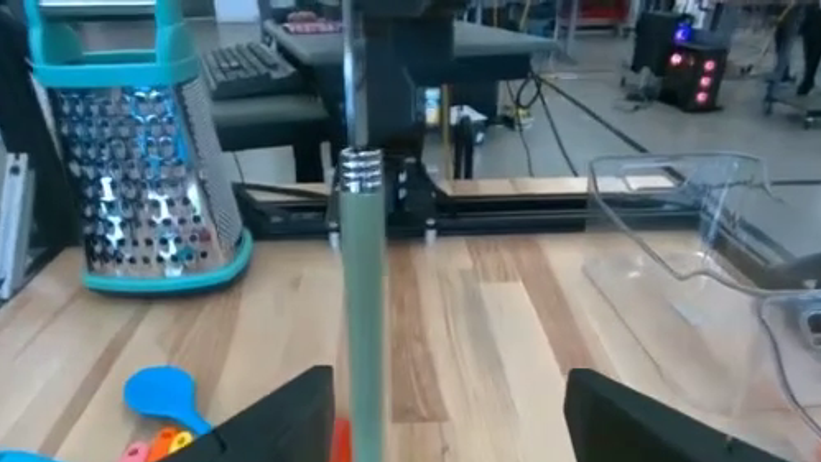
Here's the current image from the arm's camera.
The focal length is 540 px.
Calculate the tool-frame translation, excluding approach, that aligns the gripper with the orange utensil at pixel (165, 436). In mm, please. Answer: left: 165, then down: 151
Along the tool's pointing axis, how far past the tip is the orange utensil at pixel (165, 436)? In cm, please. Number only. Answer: 19.8
